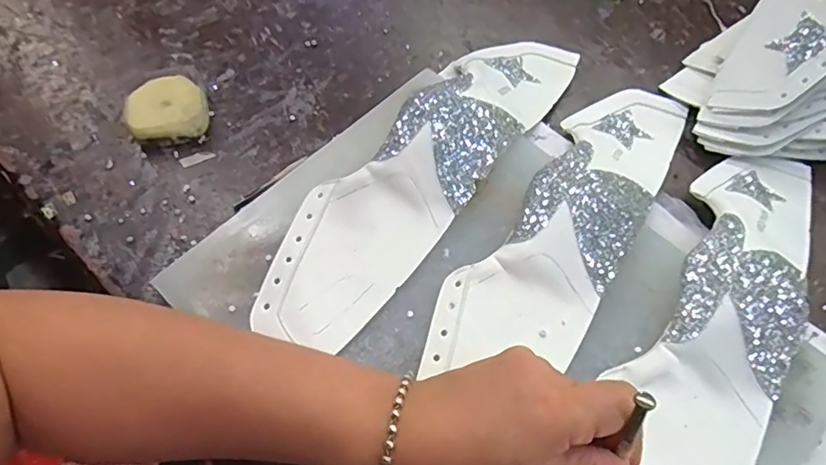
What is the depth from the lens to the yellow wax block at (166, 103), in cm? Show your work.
Opposite edges: (123, 110), (209, 110)
True size parallel to the image plane ~ 7.3 cm
Size in the image = 209 - 123 = 86 px
Focal length ~ 550 px
Depth = focal length * true size / size in the image = 550 * 7.3 / 86 = 46.7 cm
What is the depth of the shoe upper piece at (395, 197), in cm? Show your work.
Opposite edges: (521, 42), (273, 336)
True size parallel to the image plane ~ 29.9 cm
Size in the image = sqrt((521 - 273)**2 + (336 - 42)**2) = 385 px
Depth = focal length * true size / size in the image = 550 * 29.9 / 385 = 42.7 cm
